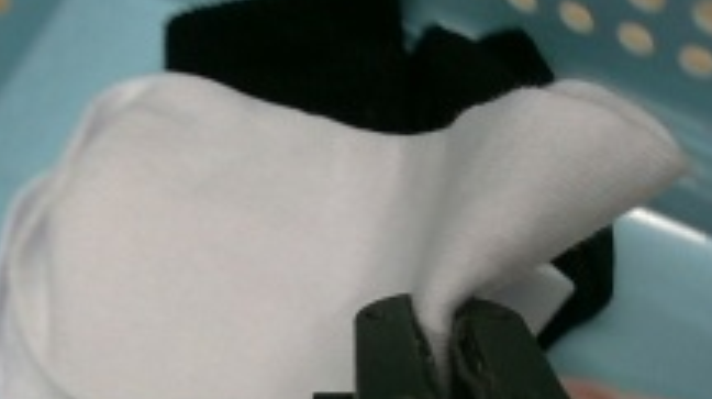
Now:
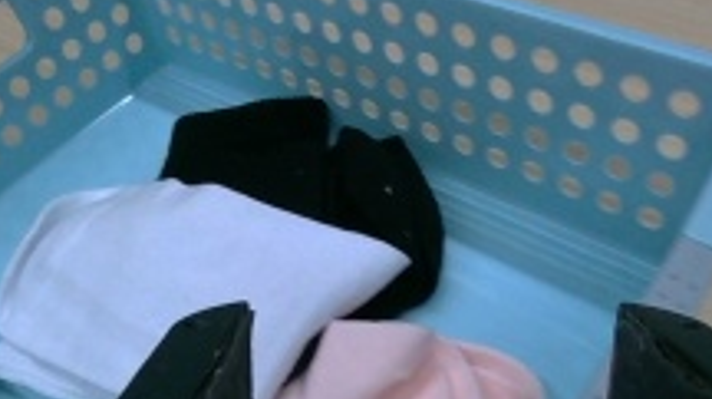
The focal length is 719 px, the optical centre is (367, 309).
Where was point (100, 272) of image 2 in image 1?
[106, 326]
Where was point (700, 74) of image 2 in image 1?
out of view
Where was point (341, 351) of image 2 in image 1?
out of view
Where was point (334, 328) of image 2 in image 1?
out of view
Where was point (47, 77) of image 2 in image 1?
out of view
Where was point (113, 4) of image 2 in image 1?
out of view
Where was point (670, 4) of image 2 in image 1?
out of view
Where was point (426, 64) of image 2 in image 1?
out of view
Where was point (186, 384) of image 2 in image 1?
on the gripper
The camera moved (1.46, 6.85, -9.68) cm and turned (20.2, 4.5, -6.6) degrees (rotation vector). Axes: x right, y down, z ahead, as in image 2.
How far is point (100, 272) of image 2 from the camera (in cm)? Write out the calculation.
Match in image 1: (106, 326)
Lens distortion: small
Corrected for the turn = (106, 326) rotated by (-20.2, -4.5, 6.6) degrees = (3, 560)
Parallax in y = 560 − 272 = 288 px
Pixels from centre = 560 − 309 = 251 px
Depth = (focal length × move down − pixels from centre × move ahead) ÷ parallax = (719 × 6.85 − 251 × (-9.68)) ÷ 288 = (4925.15 − (-2429.68)) ÷ 288 = 7354.83 ÷ 288 = 25.5 cm
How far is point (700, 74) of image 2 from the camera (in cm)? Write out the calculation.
Match in image 1: out of view, so can't triangulate
Depth ≈ 19.7 cm
